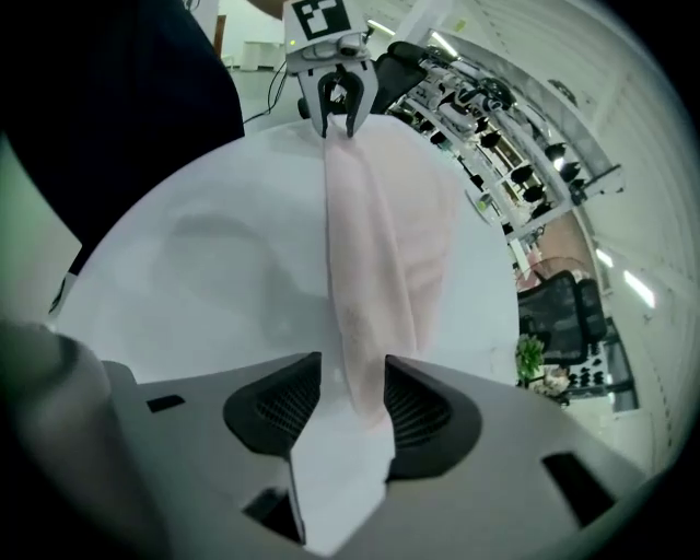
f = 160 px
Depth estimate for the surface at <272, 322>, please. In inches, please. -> Roughly 4.6 inches from the viewpoint.
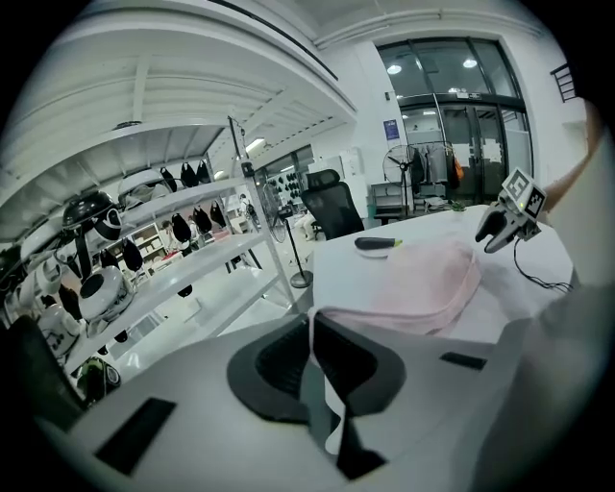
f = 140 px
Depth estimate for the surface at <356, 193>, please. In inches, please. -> Roughly 124.1 inches from the viewpoint.
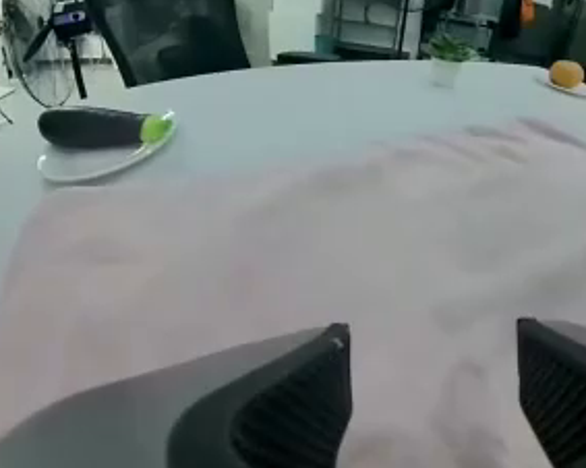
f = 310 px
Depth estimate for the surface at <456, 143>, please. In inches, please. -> Roughly 11.5 inches from the viewpoint.
